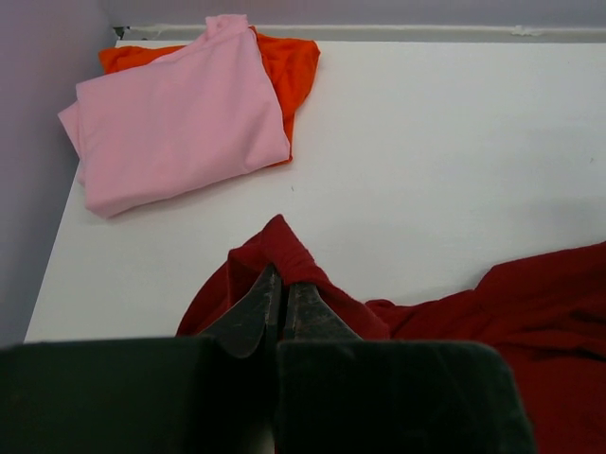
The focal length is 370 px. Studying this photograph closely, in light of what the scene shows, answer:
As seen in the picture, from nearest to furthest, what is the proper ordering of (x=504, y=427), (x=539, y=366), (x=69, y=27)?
1. (x=504, y=427)
2. (x=539, y=366)
3. (x=69, y=27)

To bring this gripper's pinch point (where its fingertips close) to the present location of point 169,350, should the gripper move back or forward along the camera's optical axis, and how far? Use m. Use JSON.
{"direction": "back", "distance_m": 0.116}

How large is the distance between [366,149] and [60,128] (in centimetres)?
40.0

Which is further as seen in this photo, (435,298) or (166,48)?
(166,48)

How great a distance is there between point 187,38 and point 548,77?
0.52 meters

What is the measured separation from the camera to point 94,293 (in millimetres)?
407

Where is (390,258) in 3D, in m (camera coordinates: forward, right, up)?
(0.408, 0.094, -0.029)

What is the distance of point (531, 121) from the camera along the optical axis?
46.7 cm

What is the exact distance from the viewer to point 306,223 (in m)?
0.43

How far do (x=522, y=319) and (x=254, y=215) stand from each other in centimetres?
30.1

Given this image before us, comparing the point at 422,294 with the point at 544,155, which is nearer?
the point at 422,294

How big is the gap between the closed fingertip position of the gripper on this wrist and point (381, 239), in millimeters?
282

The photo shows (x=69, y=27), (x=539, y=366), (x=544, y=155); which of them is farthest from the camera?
(x=69, y=27)

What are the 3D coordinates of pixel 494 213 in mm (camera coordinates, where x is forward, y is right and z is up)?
(423, 217, 22)

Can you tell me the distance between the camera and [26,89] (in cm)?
42.8

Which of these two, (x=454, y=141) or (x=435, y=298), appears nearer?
(x=435, y=298)

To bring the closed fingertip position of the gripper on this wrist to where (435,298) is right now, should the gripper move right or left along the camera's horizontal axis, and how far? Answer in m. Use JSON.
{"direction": "right", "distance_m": 0.143}

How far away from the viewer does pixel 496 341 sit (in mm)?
356

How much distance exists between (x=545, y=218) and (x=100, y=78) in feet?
1.81

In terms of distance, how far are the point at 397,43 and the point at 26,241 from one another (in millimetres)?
547

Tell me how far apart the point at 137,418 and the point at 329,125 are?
1.552 ft

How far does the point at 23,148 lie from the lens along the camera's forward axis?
1.400 ft

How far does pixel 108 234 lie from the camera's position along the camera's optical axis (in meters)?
0.43

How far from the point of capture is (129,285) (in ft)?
1.34

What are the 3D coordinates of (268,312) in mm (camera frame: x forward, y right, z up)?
(94, -9, -20)

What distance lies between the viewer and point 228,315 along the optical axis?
0.09 meters

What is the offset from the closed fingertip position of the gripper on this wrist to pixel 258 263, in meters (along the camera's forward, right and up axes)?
(0.001, -0.013, 0.004)
